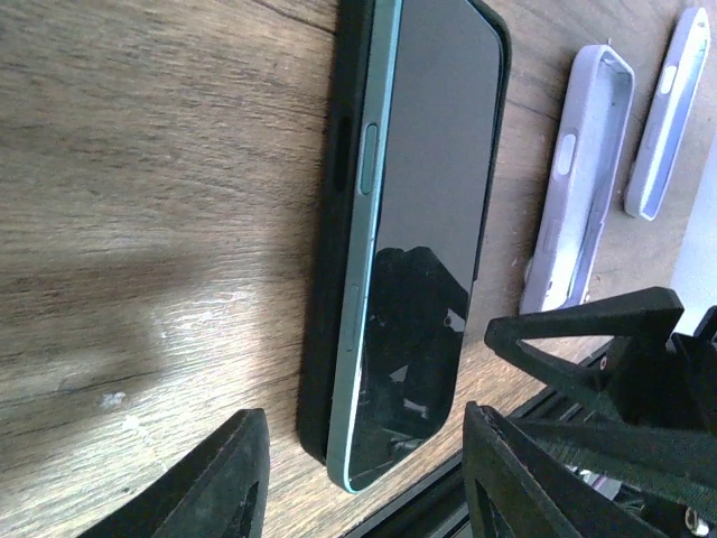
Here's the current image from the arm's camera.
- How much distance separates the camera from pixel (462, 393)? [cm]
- about 22.3 cm
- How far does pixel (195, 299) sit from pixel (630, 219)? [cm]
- about 37.7 cm
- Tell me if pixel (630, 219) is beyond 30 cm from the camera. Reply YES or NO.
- YES
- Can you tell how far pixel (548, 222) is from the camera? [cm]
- about 22.8 cm
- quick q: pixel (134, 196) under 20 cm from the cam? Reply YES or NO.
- YES
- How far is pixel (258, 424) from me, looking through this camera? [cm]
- about 8.7 cm
